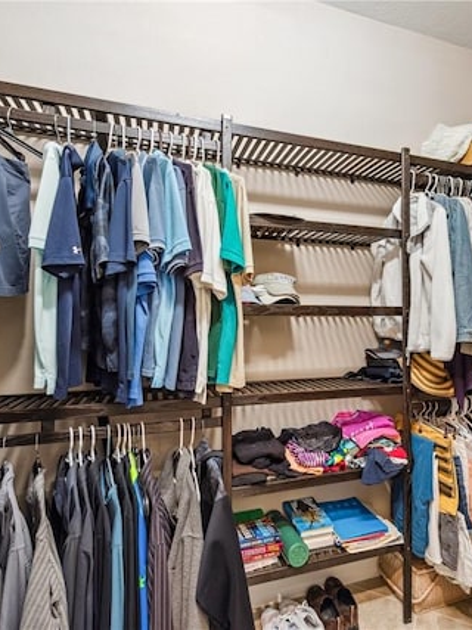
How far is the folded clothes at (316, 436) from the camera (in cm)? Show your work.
Endpoints: (292, 433), (341, 438)
True span ≈ 20.5 cm
Span in the image = sqrt((341 - 292)^2 + (438 - 433)^2) = 49 px
Focal length ≈ 390 px
Distance = focal length * true span / span in the image = 390 * 20.5 / 49 = 163.2 cm
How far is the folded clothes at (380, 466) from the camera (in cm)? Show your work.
Endpoints: (362, 466), (406, 466)
True span ≈ 16.7 cm
Span in the image = 406 - 362 = 44 px
Distance = focal length * true span / span in the image = 390 * 16.7 / 44 = 148.0 cm
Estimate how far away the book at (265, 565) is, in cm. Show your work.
Endpoints: (244, 569), (280, 561)
True span ≈ 13.3 cm
Span in the image = sqrt((280 - 244)^2 + (569 - 561)^2) = 37 px
Distance = focal length * true span / span in the image = 390 * 13.3 / 37 = 140.2 cm
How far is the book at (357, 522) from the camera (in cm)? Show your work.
Endpoints: (318, 503), (387, 530)
True span ≈ 31.8 cm
Span in the image = sqrt((387 - 318)^2 + (530 - 503)^2) = 74 px
Distance = focal length * true span / span in the image = 390 * 31.8 / 74 = 167.6 cm
